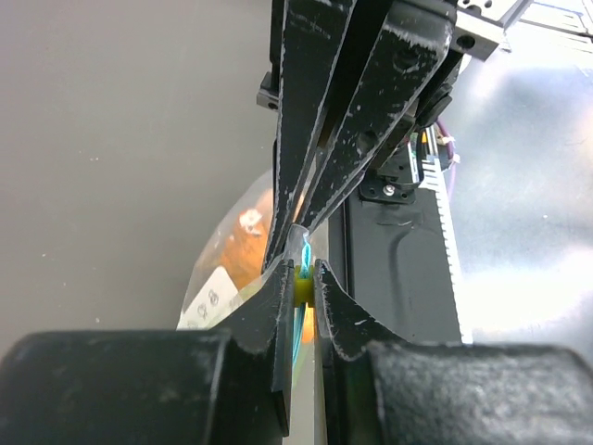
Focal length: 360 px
> Can you tell me whether the light-blue zip strip near column 303, row 265 or the surface at column 55, row 141 is closer to the camera?
light-blue zip strip near column 303, row 265
> Can you tell me whether the surface at column 81, row 113 or the surface at column 370, row 324 is closer to the camera?
surface at column 370, row 324
> Can you tell me whether the surface at column 271, row 318 or the surface at column 388, row 40 is closer to the camera?
surface at column 271, row 318
> Can you tell me whether the surface at column 126, row 301 or the surface at column 296, row 50 is closer to the camera?
surface at column 296, row 50
